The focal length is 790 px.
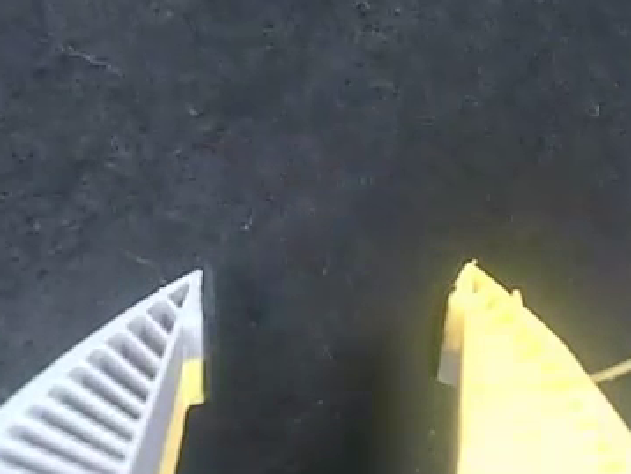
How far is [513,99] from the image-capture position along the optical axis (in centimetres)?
15.9

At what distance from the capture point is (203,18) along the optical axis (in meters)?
0.141

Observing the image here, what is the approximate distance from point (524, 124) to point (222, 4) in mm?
65

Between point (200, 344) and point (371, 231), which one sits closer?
point (200, 344)

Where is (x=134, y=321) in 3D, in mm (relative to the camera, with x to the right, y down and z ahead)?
(-26, 12, 115)

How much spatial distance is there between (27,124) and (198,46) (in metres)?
0.032

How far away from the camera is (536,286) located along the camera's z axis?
0.536ft

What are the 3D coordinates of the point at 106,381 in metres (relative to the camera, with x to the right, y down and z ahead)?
(-0.026, 0.018, 0.102)

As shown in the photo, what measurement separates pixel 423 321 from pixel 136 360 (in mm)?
67

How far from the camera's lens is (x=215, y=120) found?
14.3 cm

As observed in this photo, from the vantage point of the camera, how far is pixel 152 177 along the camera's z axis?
0.461 feet

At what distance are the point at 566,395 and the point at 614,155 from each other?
3.16 inches

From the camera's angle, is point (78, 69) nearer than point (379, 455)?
Yes

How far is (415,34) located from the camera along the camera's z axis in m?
0.152

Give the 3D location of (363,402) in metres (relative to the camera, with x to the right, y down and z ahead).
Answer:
(0.009, 0.032, 0.155)

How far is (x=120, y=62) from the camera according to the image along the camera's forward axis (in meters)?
0.137

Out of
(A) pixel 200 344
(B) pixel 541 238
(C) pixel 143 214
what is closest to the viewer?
(A) pixel 200 344

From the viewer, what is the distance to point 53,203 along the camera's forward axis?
0.136 metres

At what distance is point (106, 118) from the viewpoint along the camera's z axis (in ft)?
0.451

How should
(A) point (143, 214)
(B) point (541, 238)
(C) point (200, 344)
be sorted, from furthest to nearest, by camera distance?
(B) point (541, 238)
(A) point (143, 214)
(C) point (200, 344)

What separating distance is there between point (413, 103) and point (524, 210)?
3.2cm

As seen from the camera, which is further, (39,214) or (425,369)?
(425,369)

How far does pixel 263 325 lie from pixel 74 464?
0.205 ft
